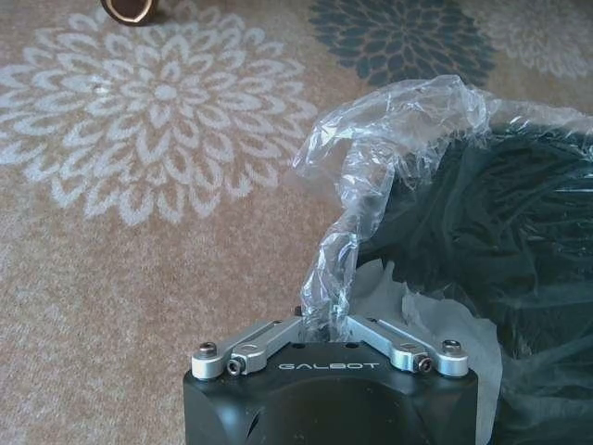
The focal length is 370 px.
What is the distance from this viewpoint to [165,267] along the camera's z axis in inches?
16.80

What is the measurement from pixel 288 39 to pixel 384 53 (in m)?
0.181

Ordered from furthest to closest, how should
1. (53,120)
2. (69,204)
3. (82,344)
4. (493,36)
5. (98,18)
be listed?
(493,36) → (98,18) → (53,120) → (69,204) → (82,344)

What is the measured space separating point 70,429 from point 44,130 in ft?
1.219

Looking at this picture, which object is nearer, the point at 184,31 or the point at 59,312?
the point at 59,312

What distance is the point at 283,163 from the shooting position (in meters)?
0.523

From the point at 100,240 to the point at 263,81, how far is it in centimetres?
34.9

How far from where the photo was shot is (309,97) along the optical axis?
1.940 ft

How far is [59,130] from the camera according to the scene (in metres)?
0.486

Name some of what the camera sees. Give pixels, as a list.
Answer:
- translucent liner bag (389, 139)

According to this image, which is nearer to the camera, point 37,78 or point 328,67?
point 37,78

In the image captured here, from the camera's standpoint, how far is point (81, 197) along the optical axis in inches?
17.65

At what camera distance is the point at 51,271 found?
0.403 m

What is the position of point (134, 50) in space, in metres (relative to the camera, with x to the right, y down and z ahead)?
(-0.260, -0.281, 0.574)

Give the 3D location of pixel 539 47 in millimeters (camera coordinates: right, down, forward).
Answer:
(514, -383, 771)

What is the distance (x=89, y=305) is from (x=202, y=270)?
0.409 ft

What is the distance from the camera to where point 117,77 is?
54.4cm

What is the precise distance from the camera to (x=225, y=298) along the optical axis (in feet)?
1.389
